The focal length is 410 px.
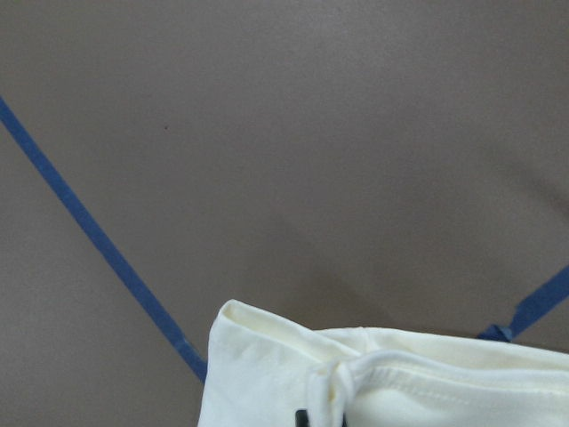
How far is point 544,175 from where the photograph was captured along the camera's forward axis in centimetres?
17.7

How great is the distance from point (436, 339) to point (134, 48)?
0.721 feet

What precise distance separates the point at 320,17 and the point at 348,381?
0.170 m

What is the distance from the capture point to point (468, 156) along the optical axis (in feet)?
0.607

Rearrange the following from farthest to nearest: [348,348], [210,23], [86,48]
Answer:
[86,48] → [210,23] → [348,348]

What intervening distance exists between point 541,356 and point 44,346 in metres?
0.267

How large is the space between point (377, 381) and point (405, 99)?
0.127 meters

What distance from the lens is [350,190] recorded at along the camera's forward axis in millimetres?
200

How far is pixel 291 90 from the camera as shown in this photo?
0.683ft

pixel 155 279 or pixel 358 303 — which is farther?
pixel 155 279

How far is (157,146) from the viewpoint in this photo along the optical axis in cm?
22.9

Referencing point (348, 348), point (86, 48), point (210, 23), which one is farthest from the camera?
point (86, 48)

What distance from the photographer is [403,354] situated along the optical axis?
17.4cm

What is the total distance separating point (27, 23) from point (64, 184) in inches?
4.16

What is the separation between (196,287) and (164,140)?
0.274 ft

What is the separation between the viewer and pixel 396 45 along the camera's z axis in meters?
0.194

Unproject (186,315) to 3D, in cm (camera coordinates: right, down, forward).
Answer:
(-5.4, 5.6, 22.4)

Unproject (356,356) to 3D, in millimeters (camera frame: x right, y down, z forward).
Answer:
(31, 64, 183)

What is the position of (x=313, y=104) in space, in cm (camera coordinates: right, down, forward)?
(1.4, -5.4, 20.5)

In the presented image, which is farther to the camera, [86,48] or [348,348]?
[86,48]

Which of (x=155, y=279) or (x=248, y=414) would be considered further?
(x=155, y=279)

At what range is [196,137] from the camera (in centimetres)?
22.3

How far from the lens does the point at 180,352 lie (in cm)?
22.4
